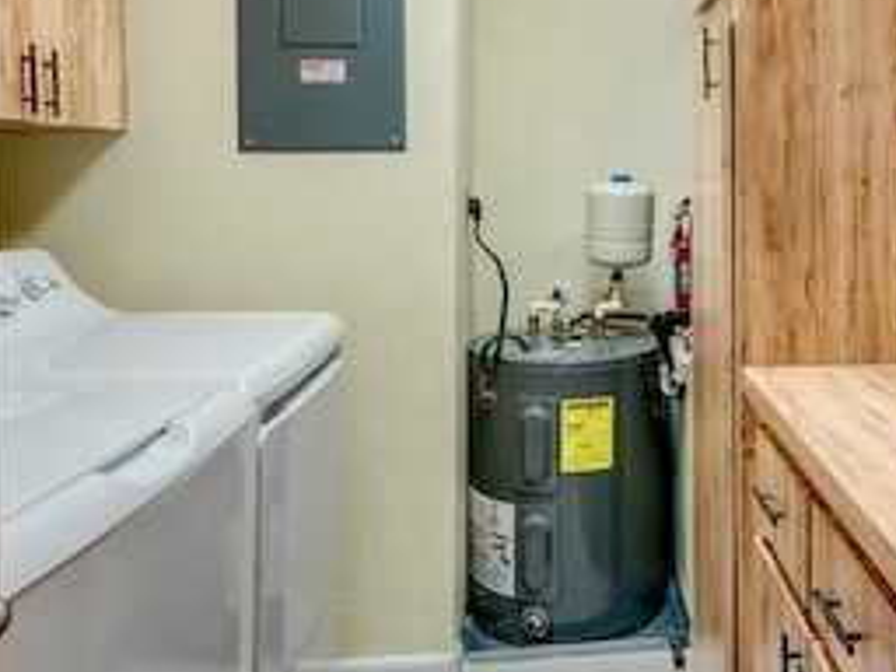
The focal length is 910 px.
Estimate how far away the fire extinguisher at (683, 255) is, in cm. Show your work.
Endpoints: (682, 198), (680, 312)
Actual span: about 34.9 cm
Span in pixels = sqrt((682 - 680)^2 + (312 - 198)^2) = 114 px
Depth = focal length * actual span / span in pixels = 910 * 34.9 / 114 = 278.6 cm
